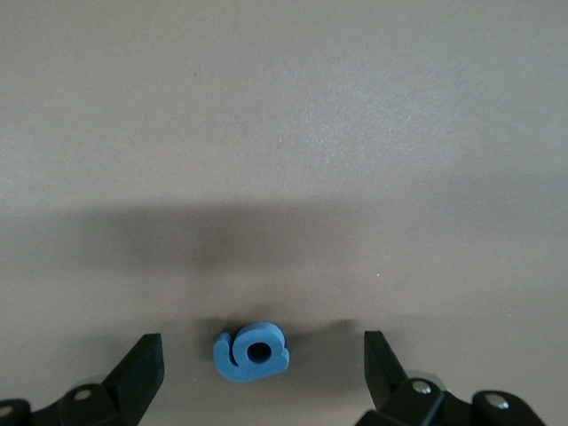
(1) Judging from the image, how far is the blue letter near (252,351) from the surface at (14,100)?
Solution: 155 mm
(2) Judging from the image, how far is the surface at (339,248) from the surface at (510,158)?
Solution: 88 mm
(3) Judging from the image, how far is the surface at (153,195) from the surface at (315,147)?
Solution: 76 mm
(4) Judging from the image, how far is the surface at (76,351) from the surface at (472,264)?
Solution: 192 mm
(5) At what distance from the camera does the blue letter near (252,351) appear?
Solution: 159 mm
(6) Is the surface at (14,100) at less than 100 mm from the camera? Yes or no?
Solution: No
